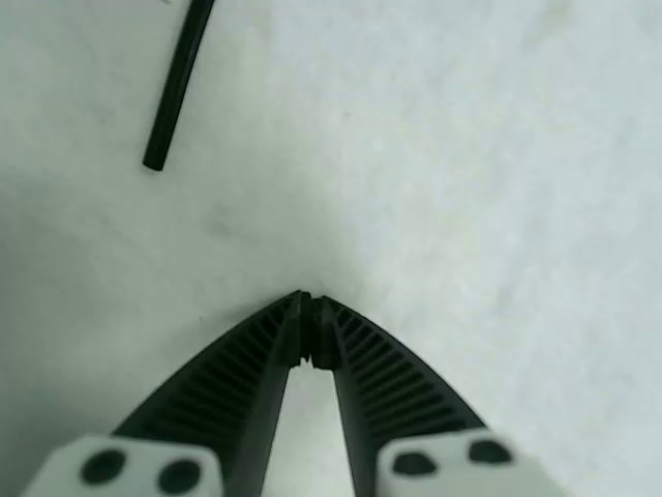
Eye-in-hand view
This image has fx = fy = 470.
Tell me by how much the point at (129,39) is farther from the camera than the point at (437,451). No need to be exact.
About 4 cm
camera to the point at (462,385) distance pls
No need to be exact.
About 16 cm
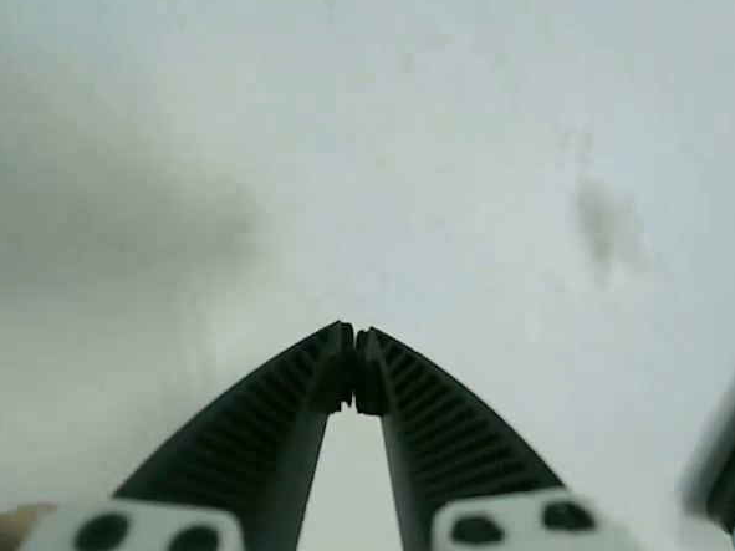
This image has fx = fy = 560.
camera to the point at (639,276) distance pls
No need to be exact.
About 19 cm
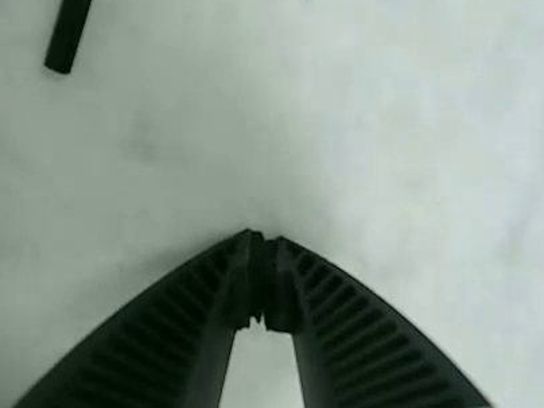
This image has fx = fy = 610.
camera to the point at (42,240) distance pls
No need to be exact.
About 13 cm
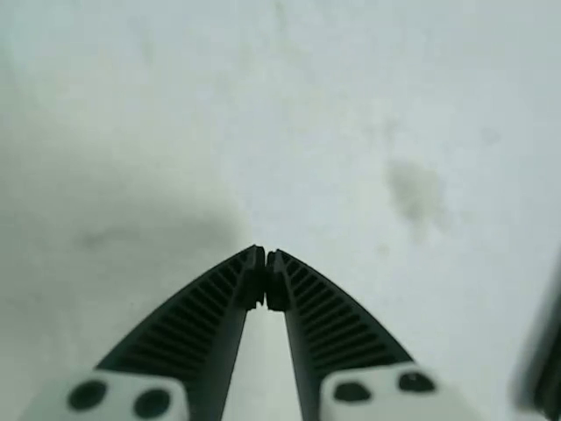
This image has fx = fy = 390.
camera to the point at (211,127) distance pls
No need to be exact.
About 13 cm
